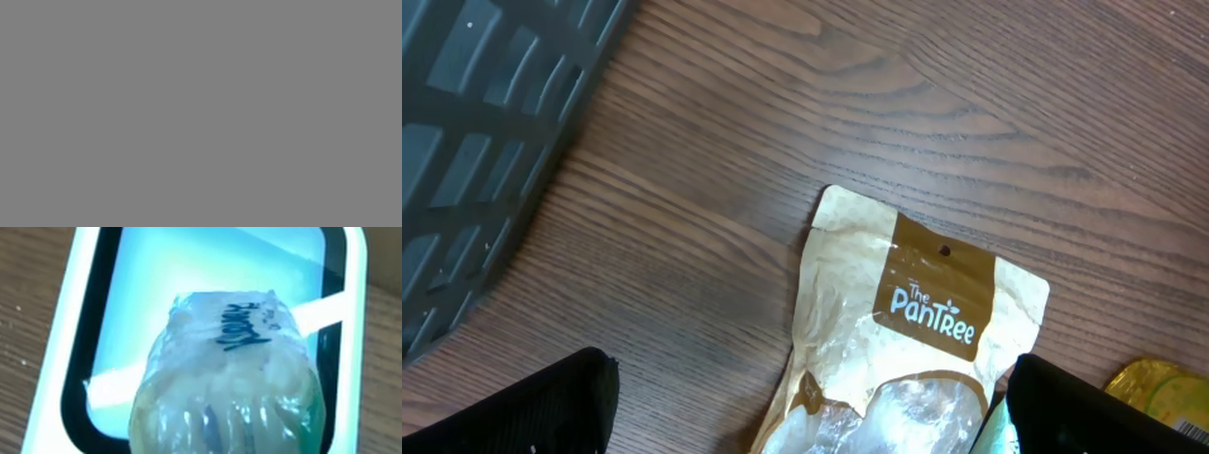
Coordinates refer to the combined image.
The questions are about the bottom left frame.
range to the scanner at 71,305 (cm)	13.6
point 387,301 depth (from camera) (cm)	23.6
sensor-to-point 25,268 distance (cm)	23.4
point 78,269 camera depth (cm)	13.9
range to point 167,403 (cm)	6.8
